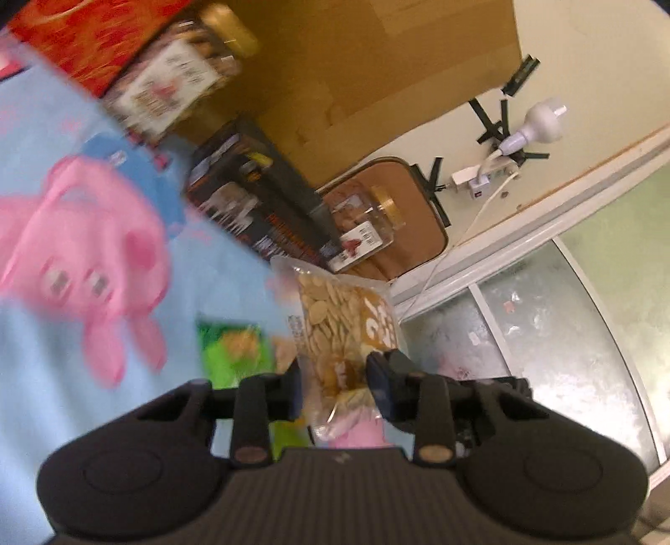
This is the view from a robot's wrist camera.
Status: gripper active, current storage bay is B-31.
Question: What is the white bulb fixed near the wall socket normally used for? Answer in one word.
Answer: Lighting

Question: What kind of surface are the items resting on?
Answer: A light blue cloth with cartoon prints

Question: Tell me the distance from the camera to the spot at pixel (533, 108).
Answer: 40.7 centimeters

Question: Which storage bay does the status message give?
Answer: The storage bay given is B-31.

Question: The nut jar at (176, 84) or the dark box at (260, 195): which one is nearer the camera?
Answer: the nut jar

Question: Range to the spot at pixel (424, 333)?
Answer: 78.3 centimeters

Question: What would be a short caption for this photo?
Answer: Gripper holding a clear packet of seeds

